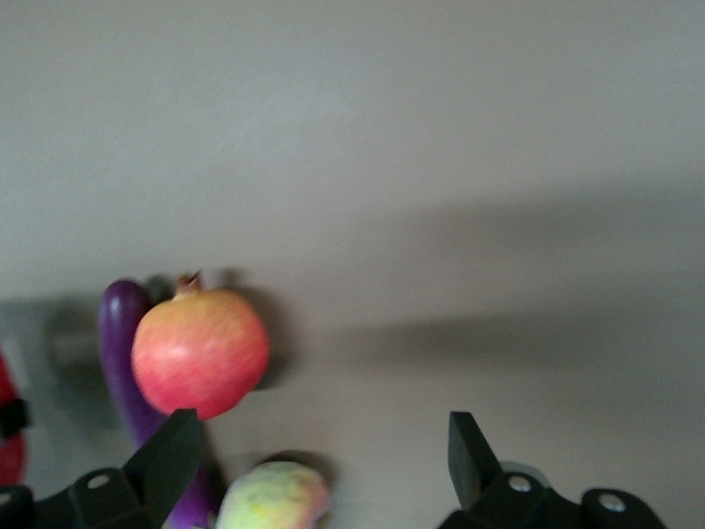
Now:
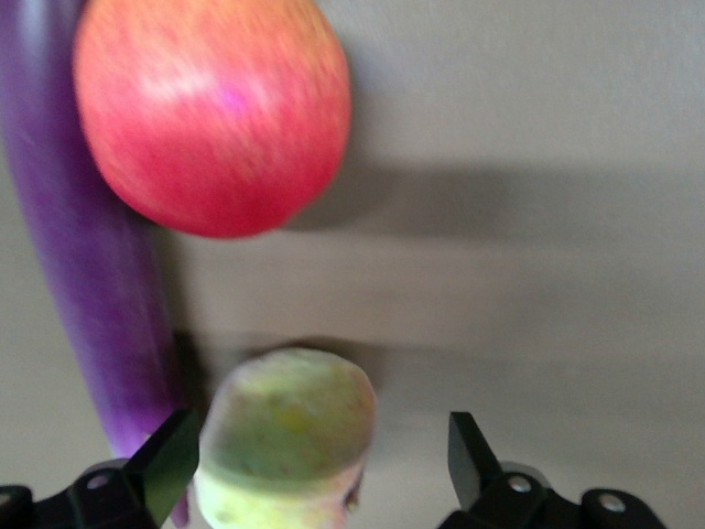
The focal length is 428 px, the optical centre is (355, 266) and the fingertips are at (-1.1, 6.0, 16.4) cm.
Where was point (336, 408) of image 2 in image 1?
[286, 500]
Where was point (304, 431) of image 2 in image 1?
[267, 515]
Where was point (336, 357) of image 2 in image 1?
[295, 464]
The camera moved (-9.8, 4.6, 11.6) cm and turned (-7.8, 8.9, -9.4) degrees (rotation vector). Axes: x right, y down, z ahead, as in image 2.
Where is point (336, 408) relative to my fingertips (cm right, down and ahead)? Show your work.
In image 1: (286, 500)
Lens distortion: small
Without the rotation = (286, 500) rotated by (7.8, -8.9, 9.4) degrees = (190, 418)
Disparity in x = 190 − 336 = -146 px
Pixels from centre = 190 − 355 = -165 px
Depth = (focal length × move right − pixels from centre × move ahead) / disparity = (428 × (-9.8) − (-165) × 11.6) / (-146) = (-4194.4 − (-1914)) / (-146) = -2280.4 / (-146) = 15.6 cm
Right of the camera = (x − centre x) × depth / focal length = (336 − 355) × 15.6 / 428 = -0.7 cm
Down from the camera = (y − centre y) × depth / focal length = (408 − 266) × 15.6 / 428 = 5.2 cm
Offset = (right, down, depth) − fingertips = (-0.7, 5.2, 15.6) − (-1.1, 6.0, 16.4) = (0.4, -0.8, -0.8) cm
Between the fingers? yes
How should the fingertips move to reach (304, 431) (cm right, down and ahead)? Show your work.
In image 1: (267, 515)
Lens distortion: small
Without the rotation = (267, 515) rotated by (7.8, -8.9, 9.4) degrees = (168, 430)
Disparity in x = 168 − 304 = -136 px
Pixels from centre = 168 − 355 = -187 px
Depth = (focal length × move right − pixels from centre × move ahead) / disparity = (428 × (-9.8) − (-187) × 11.6) / (-136) = (-4194.4 − (-2169.2)) / (-136) = -2025.2 / (-136) = 14.9 cm
Right of the camera = (x − centre x) × depth / focal length = (304 − 355) × 14.9 / 428 = -1.8 cm
Down from the camera = (y − centre y) × depth / focal length = (431 − 266) × 14.9 / 428 = 5.7 cm
Offset = (right, down, depth) − fingertips = (-1.8, 5.7, 14.9) − (-1.1, 6.0, 16.4) = (-0.7, -0.3, -1.5) cm
Between the fingers? yes
